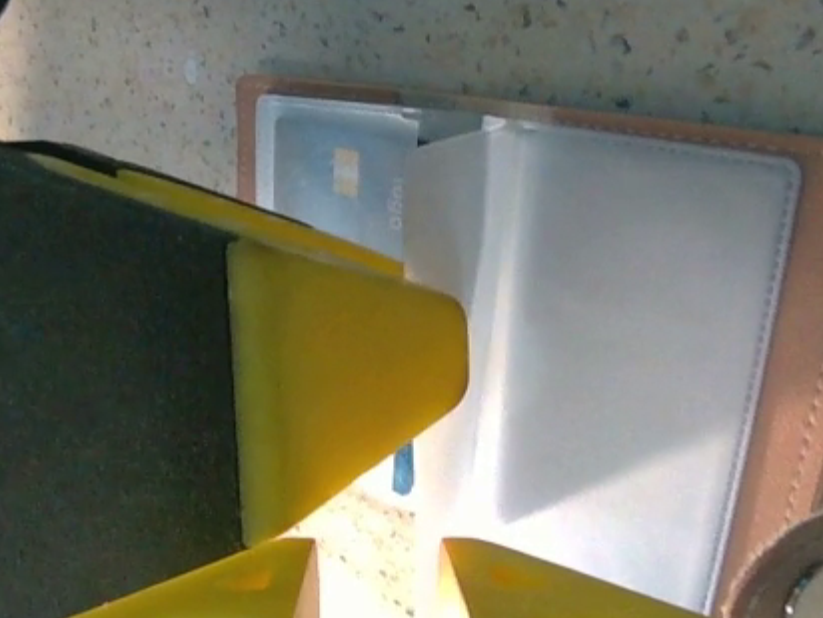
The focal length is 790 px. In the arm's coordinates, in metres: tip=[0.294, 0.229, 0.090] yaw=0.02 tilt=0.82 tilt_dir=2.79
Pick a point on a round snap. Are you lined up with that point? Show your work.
Round snap: pixel (814, 603)
Going straight down, the gripper lands at: (650, 421)
Offset right in the image ≈ 0.034 m
Offset up in the image ≈ -0.012 m
Image right, in the arm's axes = (cos(yaw), sin(yaw)) = (cos(0.02), sin(0.02)) = (1.000, 0.020)
Image up, in the arm's axes = (-sin(yaw), cos(yaw)) = (-0.020, 1.000)
Move = offset right × image right + offset up × image up = 0.034 × (1.000, 0.020) + (-0.012) × (-0.020, 1.000) = (0.034, -0.011) m
Target = tip + move = (0.294, 0.229) + (0.034, -0.011) = (0.328, 0.218) m
Distance to move = √(0.034² + (-0.011)²) = 0.036 m
Lined up (within 0.02 m)? 0.036 ≥ 0.02, so no
